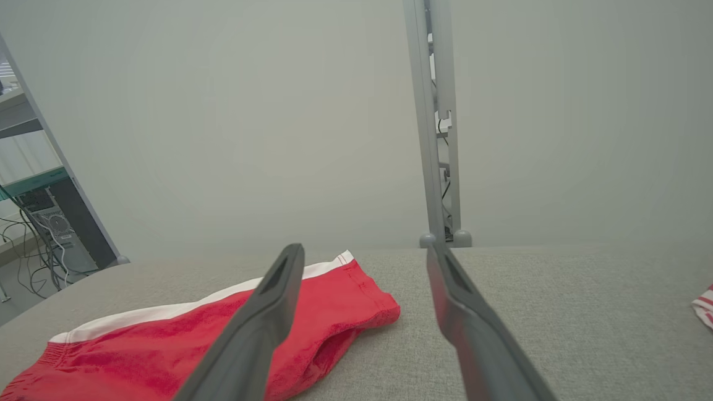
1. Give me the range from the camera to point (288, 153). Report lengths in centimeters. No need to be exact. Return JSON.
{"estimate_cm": 69}
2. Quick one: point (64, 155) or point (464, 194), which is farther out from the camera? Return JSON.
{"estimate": "point (64, 155)"}
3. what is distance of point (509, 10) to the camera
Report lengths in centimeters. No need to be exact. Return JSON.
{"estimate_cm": 51}
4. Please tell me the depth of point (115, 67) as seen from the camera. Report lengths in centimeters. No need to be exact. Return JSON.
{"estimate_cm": 71}
